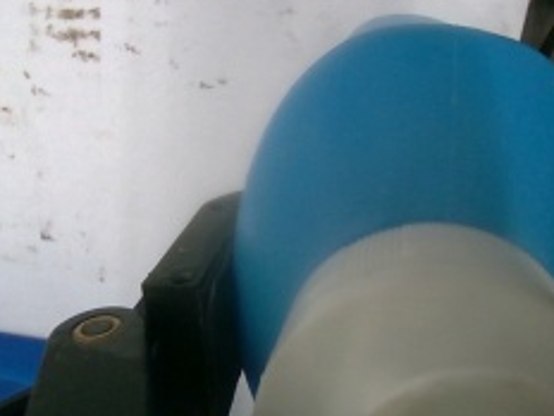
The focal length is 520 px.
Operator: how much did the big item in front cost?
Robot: can't tell from the photo
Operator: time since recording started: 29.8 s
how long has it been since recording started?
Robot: 29.8 s
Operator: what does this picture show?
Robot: a close-up of a blue bottle with a whitish cap next to a dark gripper part, over a white surface with brownish marks.
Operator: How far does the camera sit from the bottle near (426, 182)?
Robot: 7.4cm.
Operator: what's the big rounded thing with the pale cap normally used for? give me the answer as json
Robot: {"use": "holding liquid"}
